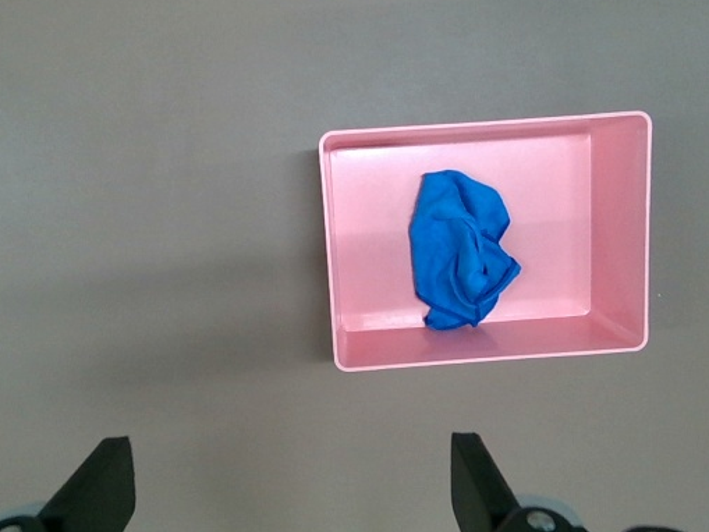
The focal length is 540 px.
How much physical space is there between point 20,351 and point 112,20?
1.308 ft

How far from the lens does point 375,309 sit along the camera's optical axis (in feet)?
2.100

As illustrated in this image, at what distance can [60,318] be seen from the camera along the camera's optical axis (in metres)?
0.618

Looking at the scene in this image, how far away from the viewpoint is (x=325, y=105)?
0.588m

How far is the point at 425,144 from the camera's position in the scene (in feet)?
1.983

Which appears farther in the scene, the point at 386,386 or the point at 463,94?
the point at 386,386

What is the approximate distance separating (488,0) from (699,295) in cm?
41.9

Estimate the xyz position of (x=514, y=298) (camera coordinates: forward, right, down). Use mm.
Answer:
(643, 187, 38)

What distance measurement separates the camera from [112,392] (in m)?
0.638

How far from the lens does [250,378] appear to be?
643 millimetres

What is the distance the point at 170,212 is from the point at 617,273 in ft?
1.622

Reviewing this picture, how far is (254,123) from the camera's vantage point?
58.8 cm

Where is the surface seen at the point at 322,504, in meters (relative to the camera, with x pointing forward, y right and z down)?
(0.678, -0.041, 0.298)

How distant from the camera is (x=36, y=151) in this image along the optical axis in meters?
0.582

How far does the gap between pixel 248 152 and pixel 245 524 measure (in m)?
0.460

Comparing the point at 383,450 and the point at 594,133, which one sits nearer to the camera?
the point at 594,133

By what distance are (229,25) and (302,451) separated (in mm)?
502

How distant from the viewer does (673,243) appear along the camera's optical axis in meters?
0.635

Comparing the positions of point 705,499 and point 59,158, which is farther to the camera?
point 705,499

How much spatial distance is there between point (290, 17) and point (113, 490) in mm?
542

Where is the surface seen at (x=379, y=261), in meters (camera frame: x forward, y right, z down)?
(0.629, 0.028, -0.006)
